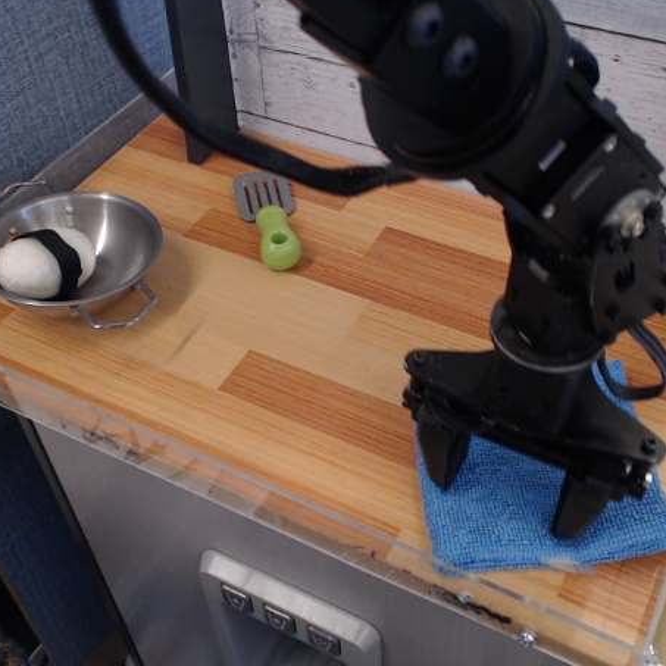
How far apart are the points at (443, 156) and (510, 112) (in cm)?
1.7
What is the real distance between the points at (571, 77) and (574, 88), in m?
0.004
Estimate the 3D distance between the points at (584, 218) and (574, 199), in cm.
1.0
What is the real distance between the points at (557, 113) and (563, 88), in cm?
0.6
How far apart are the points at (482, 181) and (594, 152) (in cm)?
3.1
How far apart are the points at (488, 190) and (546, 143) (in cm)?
1.8
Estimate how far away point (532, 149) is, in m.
0.22
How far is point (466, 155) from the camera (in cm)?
19.3
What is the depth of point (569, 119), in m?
0.22
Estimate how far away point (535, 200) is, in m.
0.23
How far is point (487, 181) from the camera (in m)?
0.22
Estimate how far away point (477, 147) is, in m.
0.19
